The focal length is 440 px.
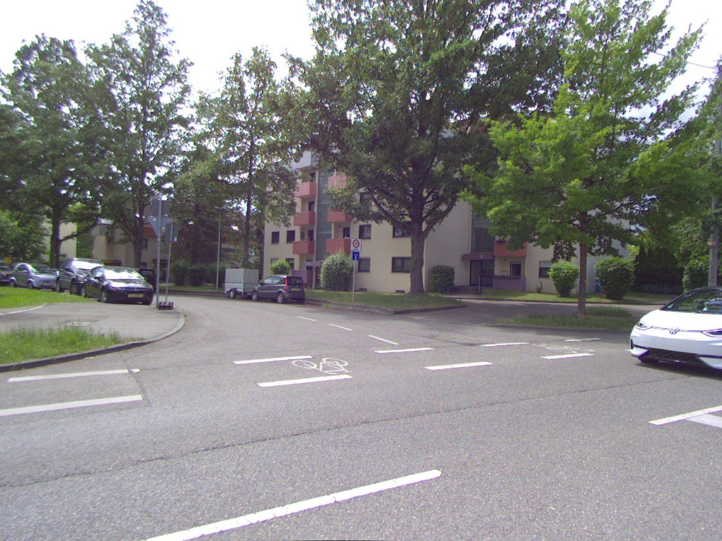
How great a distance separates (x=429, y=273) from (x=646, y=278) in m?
20.7

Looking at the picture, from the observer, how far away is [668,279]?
39.0m

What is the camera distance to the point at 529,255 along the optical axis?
3456cm

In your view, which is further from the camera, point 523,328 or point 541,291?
point 541,291

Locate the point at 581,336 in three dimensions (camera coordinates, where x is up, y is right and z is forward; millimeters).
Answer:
(-1727, 5913, 12222)

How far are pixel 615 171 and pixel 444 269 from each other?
19082 millimetres

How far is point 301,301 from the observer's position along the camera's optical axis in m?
23.1

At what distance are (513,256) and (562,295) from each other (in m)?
7.32

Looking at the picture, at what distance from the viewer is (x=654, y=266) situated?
3914 cm

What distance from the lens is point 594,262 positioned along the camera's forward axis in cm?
2948

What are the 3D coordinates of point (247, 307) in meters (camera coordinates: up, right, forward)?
(-1.41, -4.46, 17.24)

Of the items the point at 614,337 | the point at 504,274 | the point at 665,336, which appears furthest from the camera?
the point at 504,274

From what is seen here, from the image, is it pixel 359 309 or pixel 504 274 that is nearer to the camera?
pixel 359 309

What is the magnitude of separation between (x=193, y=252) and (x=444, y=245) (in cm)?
2593

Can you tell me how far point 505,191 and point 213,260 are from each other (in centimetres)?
2865

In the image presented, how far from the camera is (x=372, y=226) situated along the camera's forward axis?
122 feet

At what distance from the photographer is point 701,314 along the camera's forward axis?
859 centimetres

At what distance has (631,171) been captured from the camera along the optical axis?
13.1 metres

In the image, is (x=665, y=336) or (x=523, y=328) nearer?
(x=665, y=336)

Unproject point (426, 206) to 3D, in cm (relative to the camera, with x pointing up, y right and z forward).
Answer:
(390, 411, 2838)

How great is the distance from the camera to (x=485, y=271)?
36833mm

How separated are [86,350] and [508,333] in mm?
10079

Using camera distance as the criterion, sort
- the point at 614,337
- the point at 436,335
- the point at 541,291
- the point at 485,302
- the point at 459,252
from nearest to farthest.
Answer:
1. the point at 436,335
2. the point at 614,337
3. the point at 485,302
4. the point at 541,291
5. the point at 459,252
